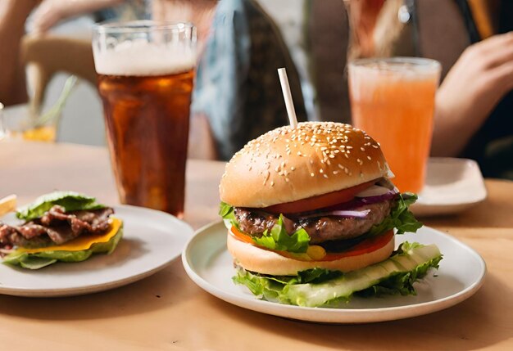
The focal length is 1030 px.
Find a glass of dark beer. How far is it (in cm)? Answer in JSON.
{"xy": [147, 107], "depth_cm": 88.9}
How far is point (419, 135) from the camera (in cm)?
98.4
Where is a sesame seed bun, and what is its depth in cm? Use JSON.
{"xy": [300, 164], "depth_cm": 69.5}
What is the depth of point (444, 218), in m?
0.896
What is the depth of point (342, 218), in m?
0.689
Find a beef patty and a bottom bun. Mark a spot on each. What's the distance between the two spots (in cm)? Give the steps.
Beef patty: pixel (315, 224), depth ≈ 68.7 cm
Bottom bun: pixel (294, 266), depth ≈ 68.1 cm
Difference across the image ≈ 3.1 cm
Depth difference = 68.7 − 68.1 = 0.6 cm
Distance = √(difference across the image² + depth difference²) = √(3.1² + 0.6²) = 3.2 cm
